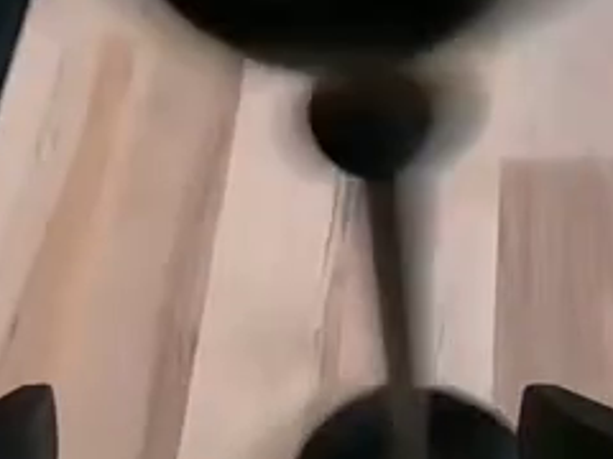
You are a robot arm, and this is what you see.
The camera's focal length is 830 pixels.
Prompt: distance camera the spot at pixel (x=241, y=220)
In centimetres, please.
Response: 28.1 centimetres

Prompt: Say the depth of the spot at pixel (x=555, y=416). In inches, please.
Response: 3.8 inches

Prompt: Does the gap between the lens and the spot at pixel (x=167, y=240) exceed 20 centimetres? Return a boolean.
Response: True

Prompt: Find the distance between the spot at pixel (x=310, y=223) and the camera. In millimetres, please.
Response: 277 millimetres

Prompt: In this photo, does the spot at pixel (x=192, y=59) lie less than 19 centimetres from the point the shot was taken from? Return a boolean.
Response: False

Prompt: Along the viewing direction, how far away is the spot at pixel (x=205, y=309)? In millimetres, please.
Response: 268 millimetres

